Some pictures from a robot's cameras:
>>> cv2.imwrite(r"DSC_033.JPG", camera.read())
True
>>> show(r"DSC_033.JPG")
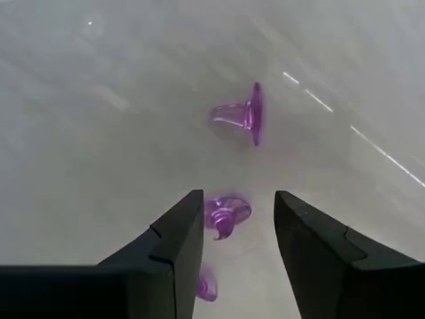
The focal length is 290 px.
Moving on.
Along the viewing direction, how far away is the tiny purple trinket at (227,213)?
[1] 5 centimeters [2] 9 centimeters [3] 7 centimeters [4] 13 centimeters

[4] 13 centimeters

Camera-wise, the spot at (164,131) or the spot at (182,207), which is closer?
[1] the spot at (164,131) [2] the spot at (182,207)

[2] the spot at (182,207)

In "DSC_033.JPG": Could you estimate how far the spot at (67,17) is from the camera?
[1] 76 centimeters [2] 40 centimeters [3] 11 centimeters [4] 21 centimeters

[3] 11 centimeters

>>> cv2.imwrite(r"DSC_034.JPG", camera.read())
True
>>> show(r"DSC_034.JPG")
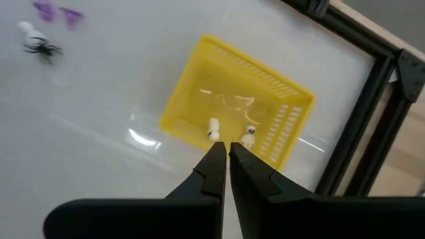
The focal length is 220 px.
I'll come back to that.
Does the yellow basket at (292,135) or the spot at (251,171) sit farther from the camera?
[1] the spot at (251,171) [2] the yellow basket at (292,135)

[2] the yellow basket at (292,135)

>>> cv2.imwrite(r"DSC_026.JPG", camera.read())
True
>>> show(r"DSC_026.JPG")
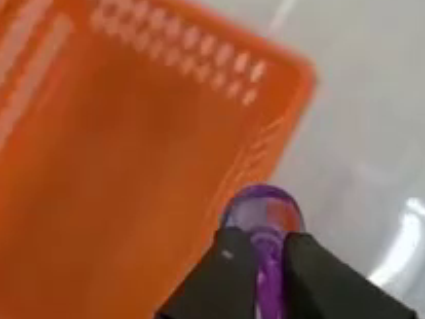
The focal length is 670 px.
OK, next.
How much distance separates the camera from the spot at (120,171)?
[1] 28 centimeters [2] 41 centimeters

[1] 28 centimeters

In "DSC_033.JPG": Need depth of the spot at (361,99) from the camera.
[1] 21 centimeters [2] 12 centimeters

[2] 12 centimeters

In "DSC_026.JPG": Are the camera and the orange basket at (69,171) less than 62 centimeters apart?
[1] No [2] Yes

[2] Yes

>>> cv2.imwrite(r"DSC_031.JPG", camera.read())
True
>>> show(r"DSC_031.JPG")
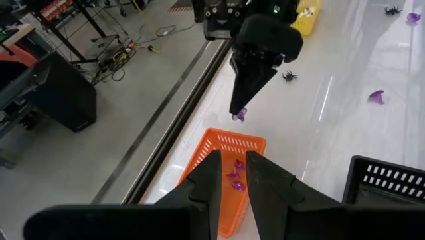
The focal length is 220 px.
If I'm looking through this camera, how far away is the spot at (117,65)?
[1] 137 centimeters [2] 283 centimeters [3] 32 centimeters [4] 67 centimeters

[2] 283 centimeters

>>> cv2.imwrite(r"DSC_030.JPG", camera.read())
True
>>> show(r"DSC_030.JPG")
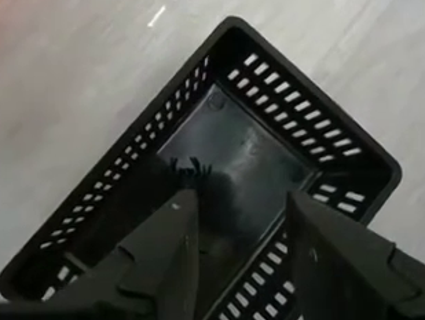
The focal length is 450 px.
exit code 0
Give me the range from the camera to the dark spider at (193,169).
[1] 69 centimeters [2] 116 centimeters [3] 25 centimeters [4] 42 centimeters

[3] 25 centimeters

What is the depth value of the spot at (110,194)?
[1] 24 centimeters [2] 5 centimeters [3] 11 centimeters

[1] 24 centimeters

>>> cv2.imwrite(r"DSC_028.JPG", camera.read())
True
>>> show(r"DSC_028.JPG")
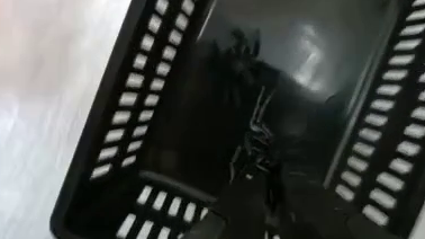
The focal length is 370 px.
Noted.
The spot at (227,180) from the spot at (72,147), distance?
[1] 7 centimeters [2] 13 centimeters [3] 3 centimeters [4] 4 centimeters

[1] 7 centimeters

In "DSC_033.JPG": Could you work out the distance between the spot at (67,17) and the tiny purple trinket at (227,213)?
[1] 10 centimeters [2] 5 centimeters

[1] 10 centimeters

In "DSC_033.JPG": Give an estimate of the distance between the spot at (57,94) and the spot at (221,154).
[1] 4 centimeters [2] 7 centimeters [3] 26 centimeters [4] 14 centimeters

[2] 7 centimeters

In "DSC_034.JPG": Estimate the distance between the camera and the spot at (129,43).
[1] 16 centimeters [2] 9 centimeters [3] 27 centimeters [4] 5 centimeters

[3] 27 centimeters

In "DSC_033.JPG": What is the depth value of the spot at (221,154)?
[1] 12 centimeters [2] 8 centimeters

[1] 12 centimeters

